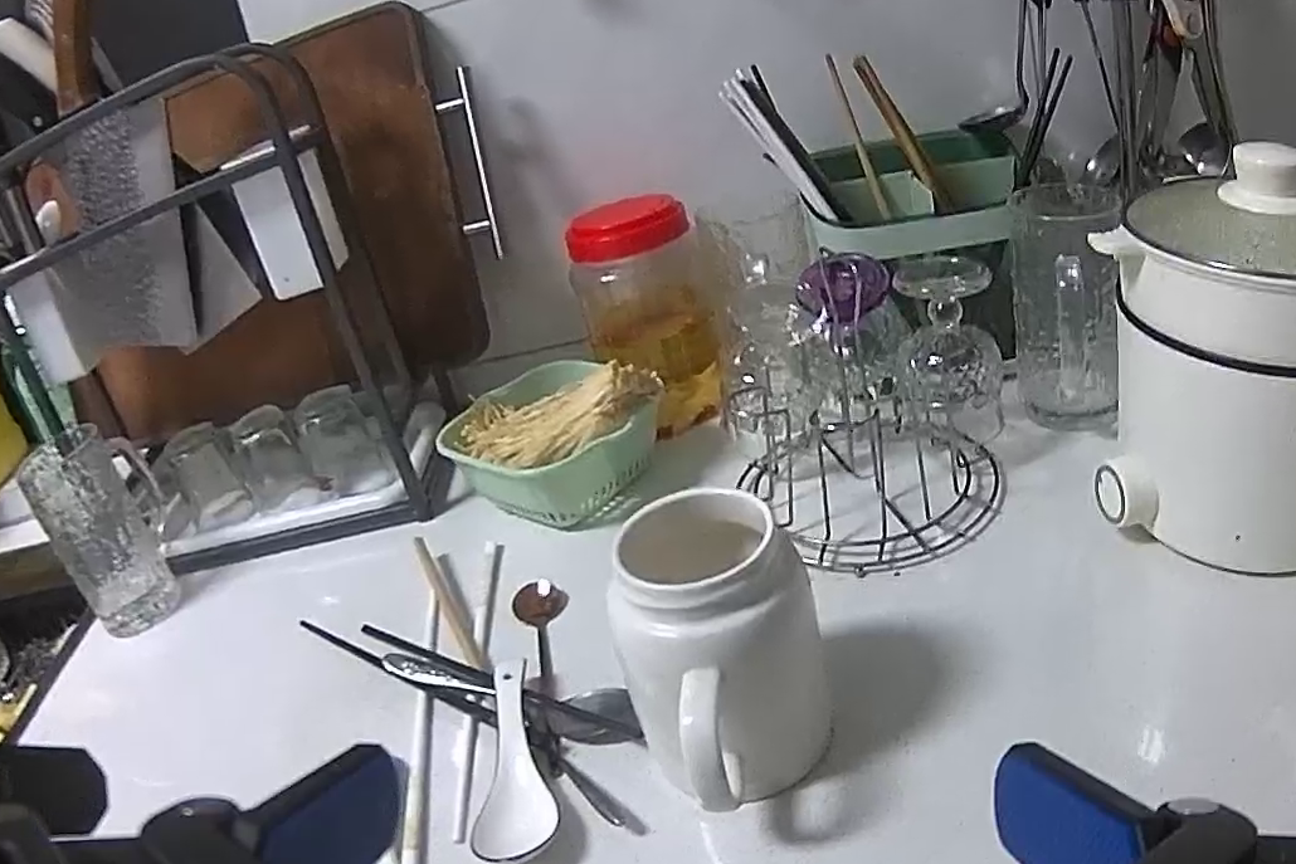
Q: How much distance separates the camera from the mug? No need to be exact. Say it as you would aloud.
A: Thirty-six centimetres
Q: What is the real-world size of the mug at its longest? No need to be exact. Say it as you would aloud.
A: Fourteen centimetres
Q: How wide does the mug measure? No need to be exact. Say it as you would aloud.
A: Eight centimetres
